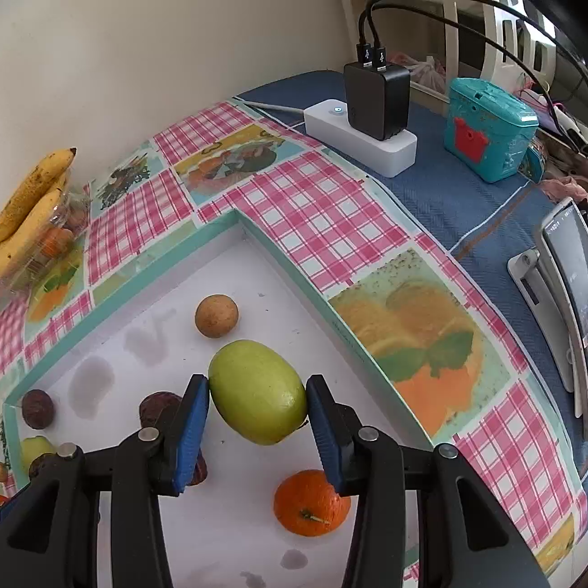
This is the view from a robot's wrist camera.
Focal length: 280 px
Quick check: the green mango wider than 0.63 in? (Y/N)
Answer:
Y.
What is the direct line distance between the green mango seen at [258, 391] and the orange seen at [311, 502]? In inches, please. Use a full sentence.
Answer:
Measured point to point, the green mango and the orange are 2.2 in apart.
